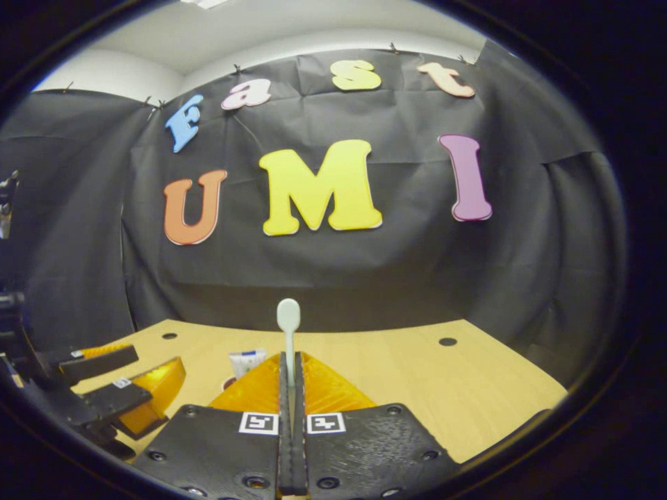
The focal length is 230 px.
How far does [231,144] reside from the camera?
73.6 centimetres

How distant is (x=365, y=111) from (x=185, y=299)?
1.06 metres

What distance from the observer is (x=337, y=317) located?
0.66m

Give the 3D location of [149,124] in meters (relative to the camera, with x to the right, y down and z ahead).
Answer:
(-1.054, -0.906, 0.770)

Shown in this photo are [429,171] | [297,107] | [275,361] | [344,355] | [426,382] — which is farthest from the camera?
[297,107]

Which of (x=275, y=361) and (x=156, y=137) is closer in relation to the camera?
(x=275, y=361)

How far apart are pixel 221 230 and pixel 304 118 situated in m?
0.57

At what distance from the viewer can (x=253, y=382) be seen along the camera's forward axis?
91mm

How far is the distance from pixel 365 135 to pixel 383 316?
67.0 cm

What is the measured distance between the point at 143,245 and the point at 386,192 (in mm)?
1001

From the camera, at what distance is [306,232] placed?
674 mm

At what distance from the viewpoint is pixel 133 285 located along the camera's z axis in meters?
0.70

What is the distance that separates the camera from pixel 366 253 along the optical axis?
2.115ft

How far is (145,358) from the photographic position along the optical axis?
0.38 metres

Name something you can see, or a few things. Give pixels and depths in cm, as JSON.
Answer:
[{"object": "toothbrush", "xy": [289, 326], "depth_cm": 13.3}]

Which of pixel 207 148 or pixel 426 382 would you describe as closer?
pixel 426 382

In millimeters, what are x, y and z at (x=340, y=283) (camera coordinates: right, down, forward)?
(21, 113, 652)

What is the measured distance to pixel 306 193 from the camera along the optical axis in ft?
2.22
